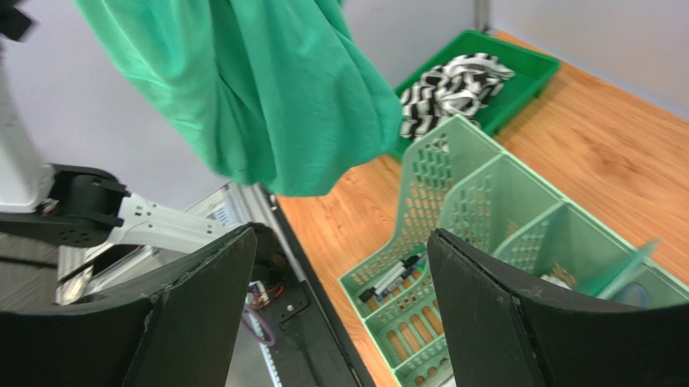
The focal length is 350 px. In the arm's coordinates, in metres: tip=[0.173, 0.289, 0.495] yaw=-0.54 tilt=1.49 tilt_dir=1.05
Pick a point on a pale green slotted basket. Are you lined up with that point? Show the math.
Pale green slotted basket: pixel (475, 194)
Spot straight below the gripper: (437, 374)
Offset right in the picture ≈ 0.090 m
Offset up in the picture ≈ 0.160 m
Picture right, in the arm's axes = (cos(yaw), sin(yaw)) = (cos(-0.54), sin(-0.54)) = (0.858, -0.514)
Picture up, in the arm's axes = (-sin(yaw), cos(yaw)) = (0.514, 0.858)
Move = offset right × picture right + offset up × picture up = 0.090 × (0.858, -0.514) + 0.160 × (0.514, 0.858) = (0.159, 0.091) m
Goal = tip + move = (0.173, 0.289) + (0.159, 0.091) = (0.332, 0.380) m
Length of the move = √(0.159² + 0.091²) = 0.183 m
Lined up (within 0.02 m)? 0.183 ≥ 0.02, so no
